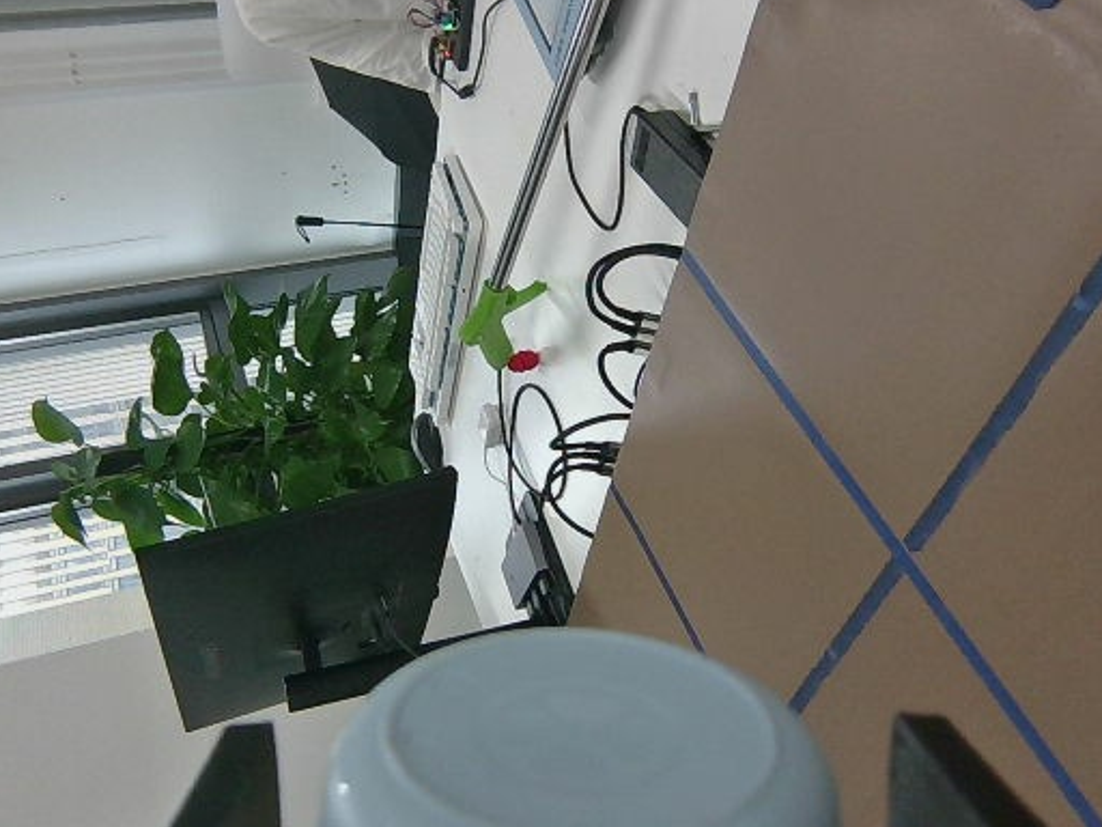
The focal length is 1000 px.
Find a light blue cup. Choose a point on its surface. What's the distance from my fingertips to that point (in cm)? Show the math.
Where the fingertips would meet: at (577, 739), depth ≈ 16.0 cm
Light blue cup: at (530, 761), depth ≈ 11.2 cm
Forward = object depth − fingertip depth = 11.2 − 16.0 = -4.8 cm
Right of the fingertips ≈ -0.9 cm
Down from the fingertips ≈ -1.5 cm
Total distance = √(forward² + right² + down²) = √((-4.8)² + (-0.9)² + (-1.5)²) = 5.1 cm
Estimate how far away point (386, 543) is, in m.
1.052
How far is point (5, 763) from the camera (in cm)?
234.4
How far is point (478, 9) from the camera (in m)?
1.102
